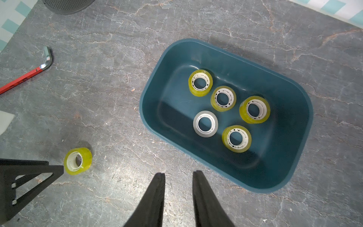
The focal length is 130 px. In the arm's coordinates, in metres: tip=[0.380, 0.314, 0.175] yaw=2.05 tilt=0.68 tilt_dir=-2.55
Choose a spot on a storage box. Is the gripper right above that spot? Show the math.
Storage box: pixel (149, 117)
Going straight down, the gripper lands at: (186, 155)
Gap right in the picture ≈ -0.065 m
Gap up in the picture ≈ 0.065 m
Picture right, in the arm's axes = (cos(yaw), sin(yaw)) = (cos(2.05), sin(2.05)) = (-0.461, 0.887)
Picture up, in the arm's axes = (-sin(yaw), cos(yaw)) = (-0.887, -0.461)
Move = gap right × picture right + gap up × picture up = -0.065 × (-0.461, 0.887) + 0.065 × (-0.887, -0.461) = (-0.028, -0.088) m
Target = tip + move = (0.380, 0.314) + (-0.028, -0.088) = (0.352, 0.226) m
Length of the move = √((-0.028)² + (-0.088)²) = 0.092 m
Lined up (within 0.02 m)? 0.092 ≥ 0.02, so no
